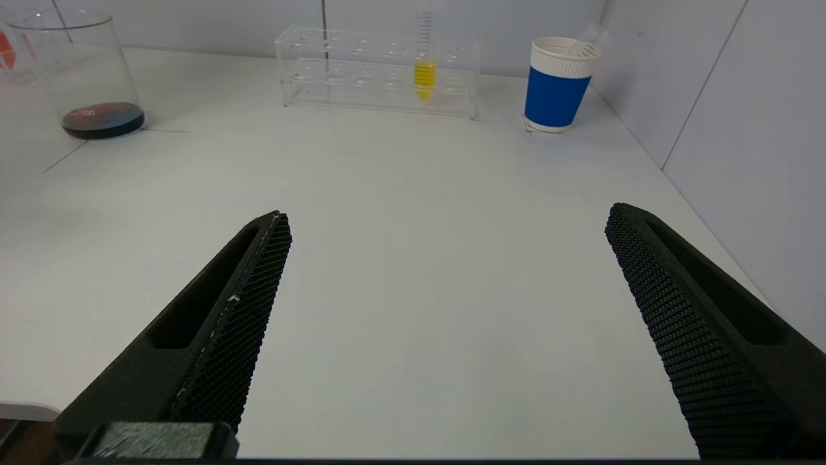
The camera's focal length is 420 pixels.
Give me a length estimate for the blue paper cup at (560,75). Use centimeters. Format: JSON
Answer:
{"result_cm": 11.0}
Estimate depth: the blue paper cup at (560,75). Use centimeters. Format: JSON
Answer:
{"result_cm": 45.1}
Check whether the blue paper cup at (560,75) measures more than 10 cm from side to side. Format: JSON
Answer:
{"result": false}
